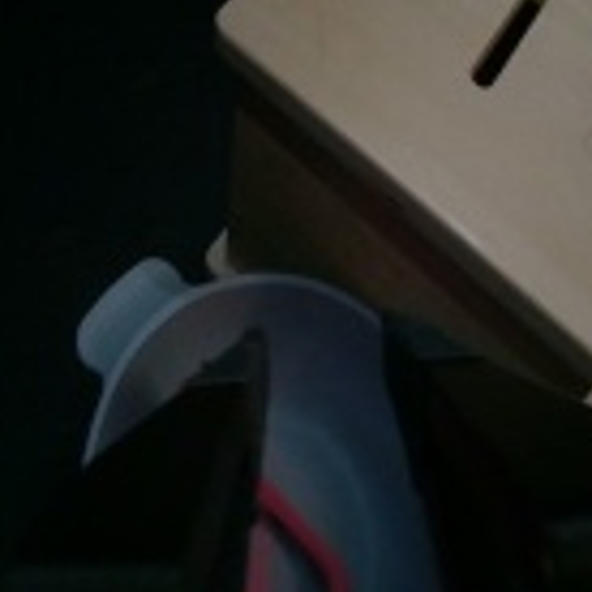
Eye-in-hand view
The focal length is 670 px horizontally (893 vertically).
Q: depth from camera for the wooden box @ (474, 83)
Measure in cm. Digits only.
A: 20.9
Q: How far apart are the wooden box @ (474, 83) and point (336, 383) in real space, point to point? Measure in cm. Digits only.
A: 9.9
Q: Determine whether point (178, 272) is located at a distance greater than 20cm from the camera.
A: yes
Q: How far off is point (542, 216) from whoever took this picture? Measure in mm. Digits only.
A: 192
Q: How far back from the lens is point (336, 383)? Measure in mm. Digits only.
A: 258
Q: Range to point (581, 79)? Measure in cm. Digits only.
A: 21.7
